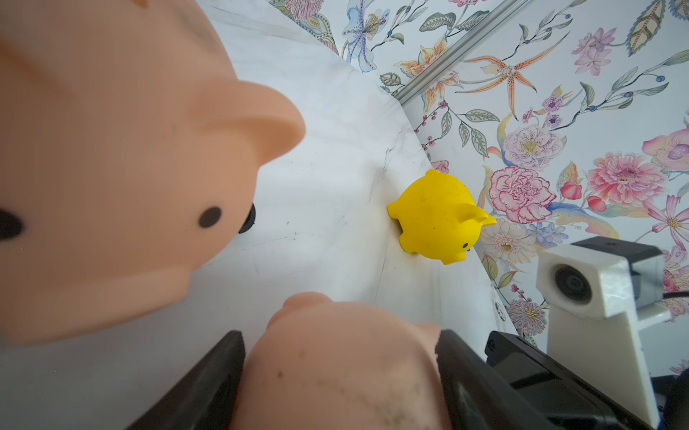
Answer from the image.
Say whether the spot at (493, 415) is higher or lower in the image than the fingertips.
Lower
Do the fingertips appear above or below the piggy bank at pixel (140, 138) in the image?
Below
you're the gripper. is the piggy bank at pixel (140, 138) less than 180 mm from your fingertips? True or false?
True
